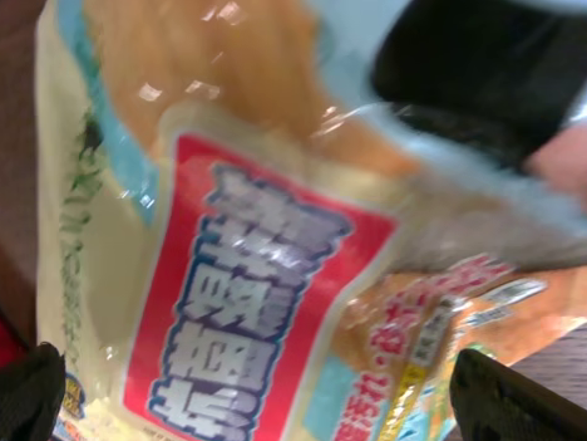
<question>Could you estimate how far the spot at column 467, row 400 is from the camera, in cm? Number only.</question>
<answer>9.2</answer>
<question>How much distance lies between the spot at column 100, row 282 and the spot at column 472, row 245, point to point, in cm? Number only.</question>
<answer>8.7</answer>
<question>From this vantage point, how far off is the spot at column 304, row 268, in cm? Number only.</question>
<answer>9.0</answer>
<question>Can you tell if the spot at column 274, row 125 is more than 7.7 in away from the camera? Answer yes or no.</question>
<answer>No.</answer>
